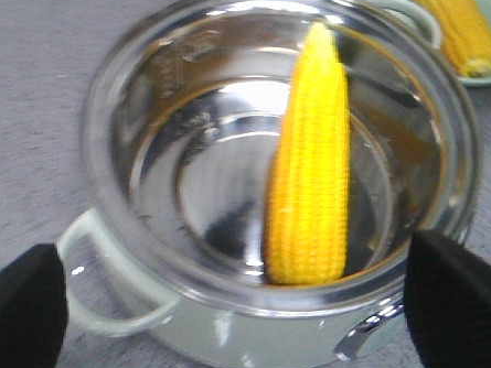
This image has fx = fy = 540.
Measured left/right from the fingertips, the corn at (472, 49) sits 220 mm right.
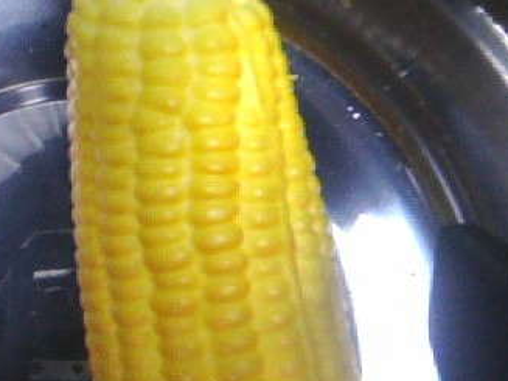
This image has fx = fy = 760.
Measured left/right from the fingertips, the corn sits 5 mm right.
